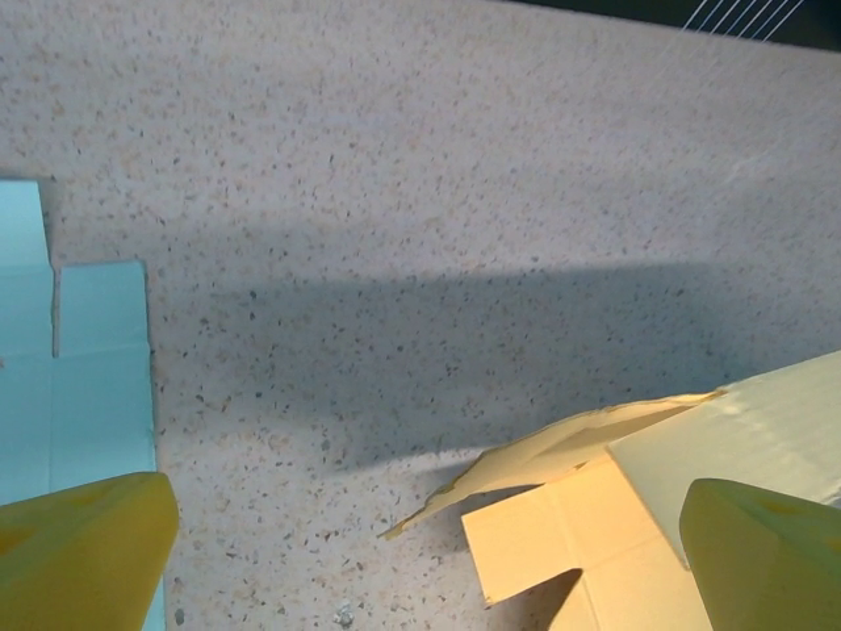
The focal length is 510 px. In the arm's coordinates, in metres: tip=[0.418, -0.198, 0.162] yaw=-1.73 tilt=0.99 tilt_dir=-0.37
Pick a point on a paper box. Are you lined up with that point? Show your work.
Paper box: pixel (628, 509)
Spot straight below the gripper: (321, 549)
Gap right in the image ≈ 0.140 m
Gap up in the image ≈ 0.020 m
Image right, in the arm's axes = (cos(yaw), sin(yaw)) = (cos(-1.73), sin(-1.73)) = (-0.159, -0.987)
Image up, in the arm's axes = (-sin(yaw), cos(yaw)) = (0.987, -0.159)
Move = gap right × image right + gap up × image up = 0.140 × (-0.159, -0.987) + 0.020 × (0.987, -0.159) = (-0.003, -0.141) m
Target = tip + move = (0.418, -0.198) + (-0.003, -0.141) = (0.415, -0.339) m
Length of the move = √((-0.003)² + (-0.141)²) = 0.141 m
Lined up (within 0.02 m)? 0.141 ≥ 0.02, so no
